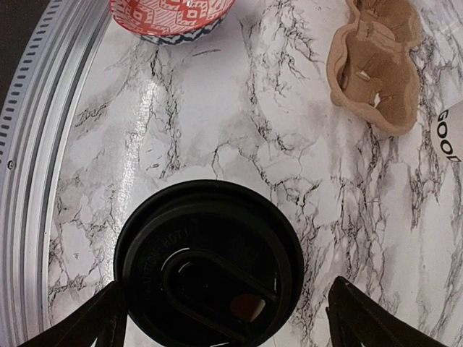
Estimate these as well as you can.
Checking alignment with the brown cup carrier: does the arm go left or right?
right
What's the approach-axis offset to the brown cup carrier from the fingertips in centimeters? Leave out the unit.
19.0
